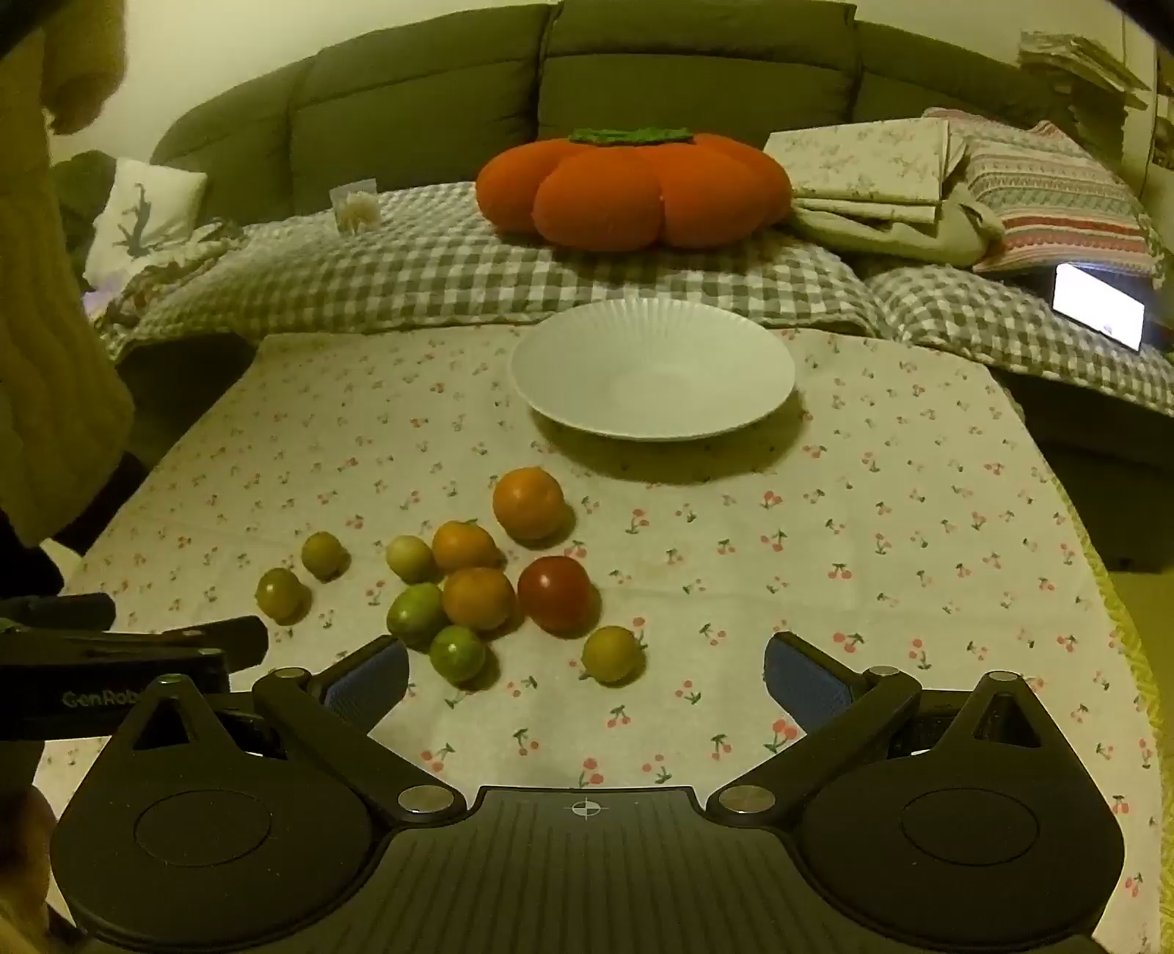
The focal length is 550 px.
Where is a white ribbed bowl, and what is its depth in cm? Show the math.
Location: (633, 369)
Edge pixels: (511, 369), (795, 369)
Span in pixels = 795 - 511 = 284 px
True span ≈ 21.1 cm
Distance = focal length * true span / span in pixels = 550 * 21.1 / 284 = 40.9 cm
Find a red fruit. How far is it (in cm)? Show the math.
Location: (556, 584)
Edge pixels: (550, 556), (560, 632)
Span in pixels = sqrt((560 - 550)^2 + (632 - 556)^2) = 77 px
True span ≈ 3.8 cm
Distance = focal length * true span / span in pixels = 550 * 3.8 / 77 = 27.1 cm
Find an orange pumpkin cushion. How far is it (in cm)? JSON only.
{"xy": [588, 190], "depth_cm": 45.9}
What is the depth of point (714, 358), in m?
0.433
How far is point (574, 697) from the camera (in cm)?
24.7
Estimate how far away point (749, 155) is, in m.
0.496
